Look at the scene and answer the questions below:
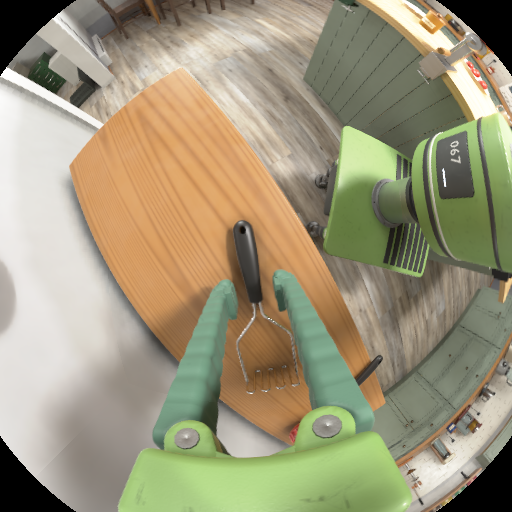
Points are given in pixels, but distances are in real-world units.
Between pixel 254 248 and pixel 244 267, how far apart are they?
28 mm

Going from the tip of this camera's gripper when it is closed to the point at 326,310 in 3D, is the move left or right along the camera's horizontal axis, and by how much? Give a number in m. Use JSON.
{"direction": "right", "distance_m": 0.117}

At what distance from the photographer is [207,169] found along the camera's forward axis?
0.810 feet

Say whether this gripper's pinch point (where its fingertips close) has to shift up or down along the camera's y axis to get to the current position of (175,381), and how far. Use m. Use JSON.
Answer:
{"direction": "down", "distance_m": 0.017}

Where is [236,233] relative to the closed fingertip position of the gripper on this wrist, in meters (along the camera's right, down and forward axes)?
(-0.024, -0.073, 0.012)

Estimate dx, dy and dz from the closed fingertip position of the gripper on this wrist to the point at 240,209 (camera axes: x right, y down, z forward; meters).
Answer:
(-0.020, -0.109, 0.028)

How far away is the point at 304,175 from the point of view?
1070 millimetres

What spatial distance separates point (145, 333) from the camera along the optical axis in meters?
0.291

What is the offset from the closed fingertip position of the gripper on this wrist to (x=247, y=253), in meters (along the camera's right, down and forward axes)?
(-0.009, -0.047, 0.012)

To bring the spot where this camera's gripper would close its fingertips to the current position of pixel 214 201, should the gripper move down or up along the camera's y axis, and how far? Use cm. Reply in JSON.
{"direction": "up", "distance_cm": 12.1}

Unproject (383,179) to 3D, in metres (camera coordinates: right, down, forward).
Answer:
(0.494, -0.296, 0.573)

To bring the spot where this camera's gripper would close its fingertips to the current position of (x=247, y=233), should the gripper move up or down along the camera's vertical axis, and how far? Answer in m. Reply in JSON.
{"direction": "up", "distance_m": 0.073}

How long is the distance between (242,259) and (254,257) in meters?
0.016

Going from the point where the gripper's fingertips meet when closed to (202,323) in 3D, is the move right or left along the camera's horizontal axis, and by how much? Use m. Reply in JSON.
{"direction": "left", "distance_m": 0.040}

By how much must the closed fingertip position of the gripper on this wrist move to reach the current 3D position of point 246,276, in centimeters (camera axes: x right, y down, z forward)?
(-1.1, -1.7, 1.6)

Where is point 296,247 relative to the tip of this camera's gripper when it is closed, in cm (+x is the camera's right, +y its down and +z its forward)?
(6.0, -5.6, 3.8)

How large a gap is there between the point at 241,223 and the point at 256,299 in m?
0.103

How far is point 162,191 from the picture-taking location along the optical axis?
24.9 centimetres

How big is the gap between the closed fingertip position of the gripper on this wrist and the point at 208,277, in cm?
8.1

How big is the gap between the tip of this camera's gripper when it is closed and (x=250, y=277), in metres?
0.023
